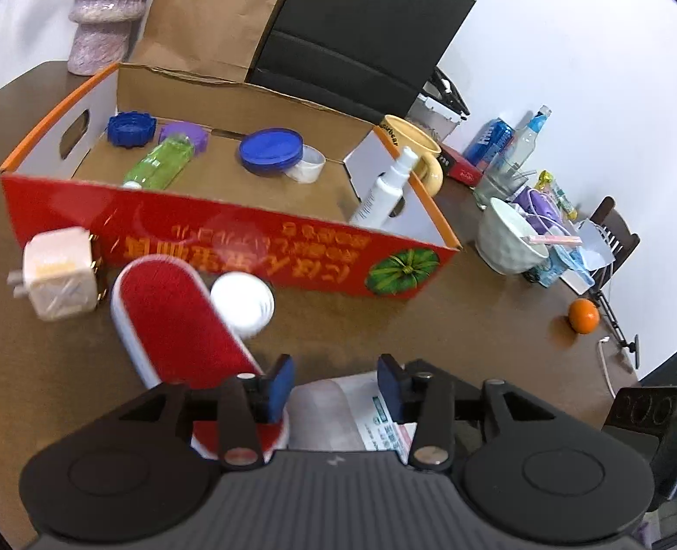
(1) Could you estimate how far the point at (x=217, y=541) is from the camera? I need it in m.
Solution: 0.034 m or so.
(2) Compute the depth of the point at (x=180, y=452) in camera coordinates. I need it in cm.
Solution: 5.5 cm, roughly.
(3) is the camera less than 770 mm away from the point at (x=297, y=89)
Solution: Yes
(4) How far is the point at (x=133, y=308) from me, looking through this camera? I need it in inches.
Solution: 5.6 in.
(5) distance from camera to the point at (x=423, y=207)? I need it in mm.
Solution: Estimated at 289 mm.
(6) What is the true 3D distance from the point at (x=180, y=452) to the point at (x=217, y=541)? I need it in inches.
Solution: Best guess: 1.0 in.
